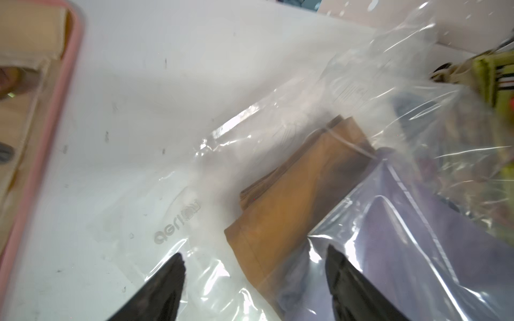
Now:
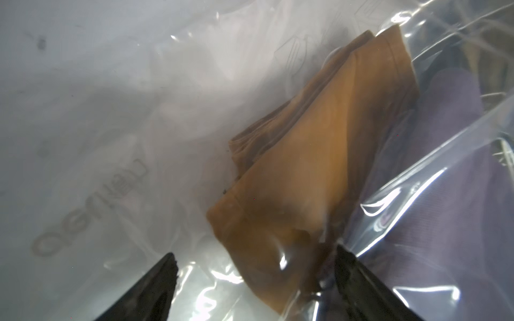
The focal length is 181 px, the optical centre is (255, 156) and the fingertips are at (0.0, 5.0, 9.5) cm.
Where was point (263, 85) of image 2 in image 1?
[265, 157]
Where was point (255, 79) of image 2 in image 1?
[260, 154]
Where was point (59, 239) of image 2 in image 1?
[162, 236]
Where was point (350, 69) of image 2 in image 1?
[318, 147]
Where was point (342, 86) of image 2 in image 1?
[309, 159]
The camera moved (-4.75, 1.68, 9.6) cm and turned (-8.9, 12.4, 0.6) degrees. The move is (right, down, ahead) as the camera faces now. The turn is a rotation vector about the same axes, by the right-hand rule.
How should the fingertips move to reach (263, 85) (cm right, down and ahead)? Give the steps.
Same point in image 1: (265, 157)
Lens distortion: small, but non-square pixels can throw off triangulation
Depth by eye ≈ 14.7 cm
Right of the camera ≈ 0.6 cm
Down from the camera ≈ -5.4 cm
From the fingertips = (right, down, depth) − fingertips = (0.6, -5.4, 14.7) − (0.0, 5.0, 9.5) = (0.6, -10.4, 5.2) cm
If I closed now, would that point be between the fingertips? no
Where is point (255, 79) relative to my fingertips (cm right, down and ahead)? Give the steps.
Same point in image 1: (260, 154)
Lens distortion: small, but non-square pixels can throw off triangulation
Depth by eye ≈ 14.4 cm
Right of the camera ≈ 0.0 cm
Down from the camera ≈ -5.8 cm
From the fingertips = (right, down, depth) − fingertips = (0.0, -5.8, 14.4) − (0.0, 5.0, 9.5) = (0.0, -10.8, 4.9) cm
If I closed now, would that point be between the fingertips? no
